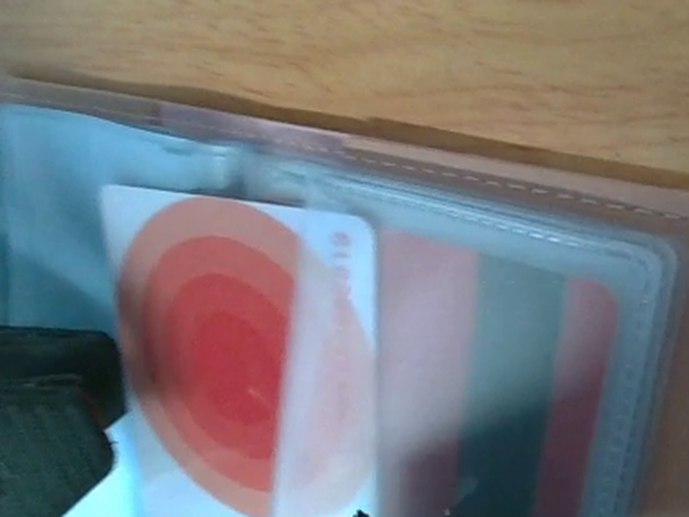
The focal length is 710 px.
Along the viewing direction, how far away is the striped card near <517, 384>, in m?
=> 0.086
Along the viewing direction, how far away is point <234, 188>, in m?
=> 0.109
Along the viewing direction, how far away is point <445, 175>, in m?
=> 0.090
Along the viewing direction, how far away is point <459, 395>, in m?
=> 0.091
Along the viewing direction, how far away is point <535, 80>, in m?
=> 0.082
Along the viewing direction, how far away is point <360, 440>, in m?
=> 0.103
